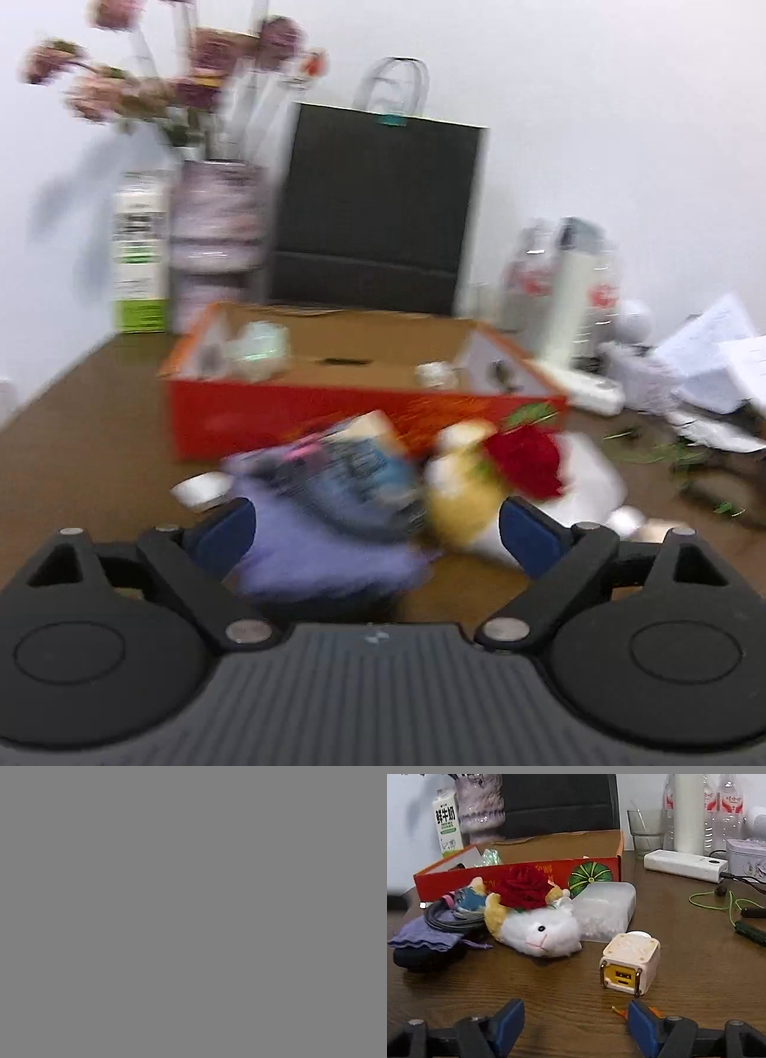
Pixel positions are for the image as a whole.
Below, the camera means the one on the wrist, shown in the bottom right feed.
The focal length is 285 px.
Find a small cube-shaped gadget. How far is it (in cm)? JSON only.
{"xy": [630, 966], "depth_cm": 21.8}
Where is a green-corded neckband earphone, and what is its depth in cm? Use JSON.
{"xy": [756, 934], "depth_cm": 27.1}
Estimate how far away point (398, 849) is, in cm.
88.6
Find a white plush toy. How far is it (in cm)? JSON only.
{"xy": [544, 935], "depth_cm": 26.0}
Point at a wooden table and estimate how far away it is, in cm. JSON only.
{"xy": [710, 1006], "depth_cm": 20.7}
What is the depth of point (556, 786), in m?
0.560
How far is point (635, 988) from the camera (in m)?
0.222
